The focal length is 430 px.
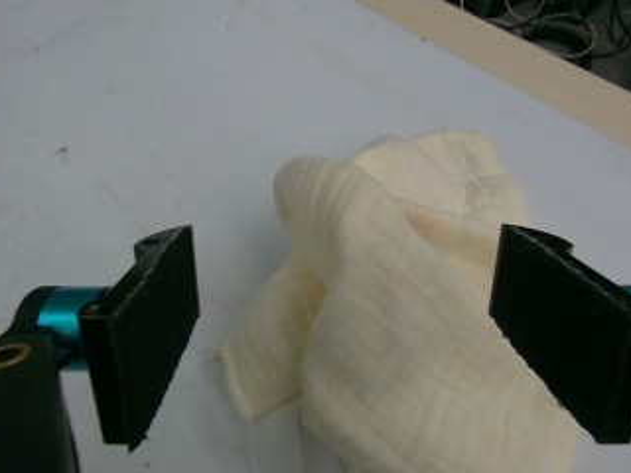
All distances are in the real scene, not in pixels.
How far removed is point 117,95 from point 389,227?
235 millimetres

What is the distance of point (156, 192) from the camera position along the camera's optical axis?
24.2cm

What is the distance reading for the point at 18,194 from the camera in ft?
0.791

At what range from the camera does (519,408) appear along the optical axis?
0.157m

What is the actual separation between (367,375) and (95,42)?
31.8 cm

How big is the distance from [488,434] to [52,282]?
0.682 feet

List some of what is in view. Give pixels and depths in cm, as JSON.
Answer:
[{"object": "cloth", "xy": [395, 318], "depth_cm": 14.0}]

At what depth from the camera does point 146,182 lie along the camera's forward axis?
0.246 metres

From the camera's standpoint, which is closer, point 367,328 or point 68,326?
point 68,326

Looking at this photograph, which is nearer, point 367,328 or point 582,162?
point 367,328

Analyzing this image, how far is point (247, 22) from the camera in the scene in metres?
0.328

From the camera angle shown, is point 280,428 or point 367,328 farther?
point 280,428

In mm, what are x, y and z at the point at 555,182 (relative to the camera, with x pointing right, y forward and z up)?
(136, 248, 31)

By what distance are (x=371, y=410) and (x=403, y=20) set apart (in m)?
0.297

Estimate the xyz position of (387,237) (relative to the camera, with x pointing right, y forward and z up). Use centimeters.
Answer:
(2.3, 13.7, 0.0)

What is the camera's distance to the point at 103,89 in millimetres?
288

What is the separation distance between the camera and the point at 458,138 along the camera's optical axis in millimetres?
260

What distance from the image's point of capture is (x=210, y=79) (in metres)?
0.293
